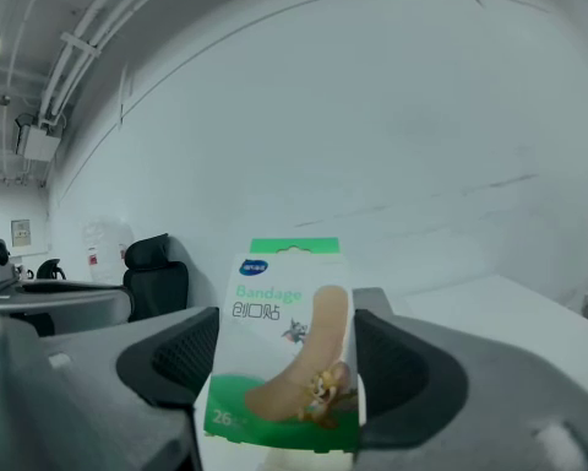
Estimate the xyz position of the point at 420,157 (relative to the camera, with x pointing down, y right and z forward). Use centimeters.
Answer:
(-25.4, 43.4, 52.7)

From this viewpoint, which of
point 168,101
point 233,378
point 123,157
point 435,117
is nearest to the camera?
point 233,378

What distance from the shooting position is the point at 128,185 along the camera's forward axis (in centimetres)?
95.0

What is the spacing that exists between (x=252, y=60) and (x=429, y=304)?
125.3 centimetres

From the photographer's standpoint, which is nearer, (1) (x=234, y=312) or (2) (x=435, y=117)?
(1) (x=234, y=312)

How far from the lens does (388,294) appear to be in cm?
60.0

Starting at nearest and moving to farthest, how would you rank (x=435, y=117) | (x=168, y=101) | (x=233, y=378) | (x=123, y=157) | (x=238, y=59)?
(x=233, y=378), (x=435, y=117), (x=238, y=59), (x=168, y=101), (x=123, y=157)

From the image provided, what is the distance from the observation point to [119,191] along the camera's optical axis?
990 millimetres

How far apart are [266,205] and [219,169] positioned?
0.277 m

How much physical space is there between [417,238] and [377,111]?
46.5cm

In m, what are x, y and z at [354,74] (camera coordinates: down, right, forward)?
(-0.608, 0.241, 0.540)

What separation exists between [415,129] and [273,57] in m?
0.679

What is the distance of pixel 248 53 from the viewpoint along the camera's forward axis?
0.635 metres

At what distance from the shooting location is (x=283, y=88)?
2.037ft

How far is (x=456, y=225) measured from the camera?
0.519 meters

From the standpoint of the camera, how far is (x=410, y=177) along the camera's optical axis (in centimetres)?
54.7

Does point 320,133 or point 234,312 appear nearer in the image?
point 234,312

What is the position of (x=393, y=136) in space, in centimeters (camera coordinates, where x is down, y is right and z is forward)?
(-33.2, 34.9, 54.3)

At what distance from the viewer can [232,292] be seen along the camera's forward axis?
0.097 m

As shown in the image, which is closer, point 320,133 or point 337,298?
point 337,298

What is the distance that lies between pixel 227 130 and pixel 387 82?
26.99 inches

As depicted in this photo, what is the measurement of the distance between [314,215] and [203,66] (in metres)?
1.014

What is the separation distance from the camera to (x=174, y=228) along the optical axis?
845 mm
